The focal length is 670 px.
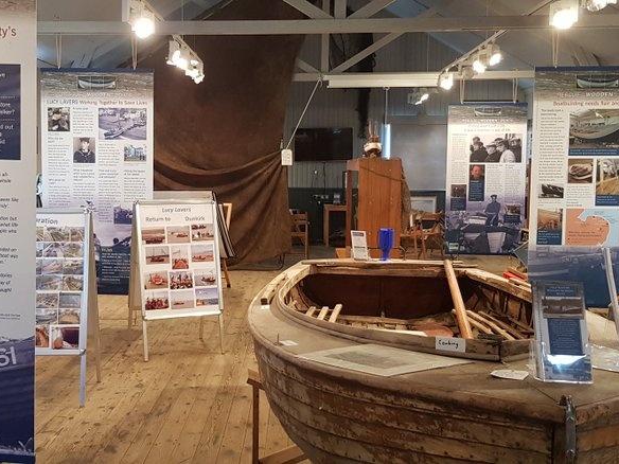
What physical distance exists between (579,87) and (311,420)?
4778mm

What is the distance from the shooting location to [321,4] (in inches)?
457

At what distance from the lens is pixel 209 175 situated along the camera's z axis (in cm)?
962

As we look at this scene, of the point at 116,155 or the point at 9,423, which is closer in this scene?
the point at 9,423

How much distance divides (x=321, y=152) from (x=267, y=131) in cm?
426

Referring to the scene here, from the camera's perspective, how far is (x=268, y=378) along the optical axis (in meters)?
2.42

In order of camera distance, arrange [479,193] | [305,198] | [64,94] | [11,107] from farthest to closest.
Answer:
[305,198] > [479,193] > [64,94] > [11,107]

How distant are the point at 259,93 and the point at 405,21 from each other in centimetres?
344

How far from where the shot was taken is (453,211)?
963cm

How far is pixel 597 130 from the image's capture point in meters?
5.91

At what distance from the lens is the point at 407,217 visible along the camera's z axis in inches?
280

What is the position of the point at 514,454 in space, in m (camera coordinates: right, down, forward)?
(0.52, 0.57, 1.75)

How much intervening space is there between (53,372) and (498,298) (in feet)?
10.2

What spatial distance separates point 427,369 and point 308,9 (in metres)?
6.48

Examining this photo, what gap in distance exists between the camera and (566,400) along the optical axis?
1.69m

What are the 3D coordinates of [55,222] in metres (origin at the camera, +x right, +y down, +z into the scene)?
(-1.60, -0.06, 4.08)

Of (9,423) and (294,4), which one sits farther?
(294,4)

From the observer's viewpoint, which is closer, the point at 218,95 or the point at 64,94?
the point at 64,94

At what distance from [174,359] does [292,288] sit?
6.02 ft

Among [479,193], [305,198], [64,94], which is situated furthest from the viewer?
[305,198]

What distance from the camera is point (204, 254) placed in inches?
200

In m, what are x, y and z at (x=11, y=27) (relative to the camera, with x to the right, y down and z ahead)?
(-0.99, -0.68, 2.13)

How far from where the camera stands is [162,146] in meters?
9.54
